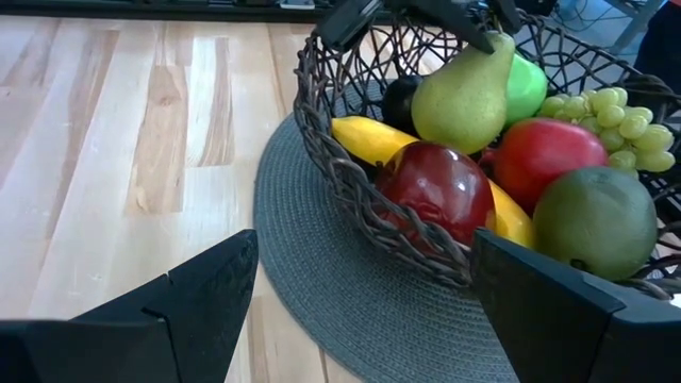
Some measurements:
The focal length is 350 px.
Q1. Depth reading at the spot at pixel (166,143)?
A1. 0.323 m

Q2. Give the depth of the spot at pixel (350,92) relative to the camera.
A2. 0.380 m

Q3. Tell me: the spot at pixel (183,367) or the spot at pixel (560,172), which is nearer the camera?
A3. the spot at pixel (183,367)

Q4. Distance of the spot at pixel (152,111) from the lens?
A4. 0.348 m

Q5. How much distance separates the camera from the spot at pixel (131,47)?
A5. 0.418 m

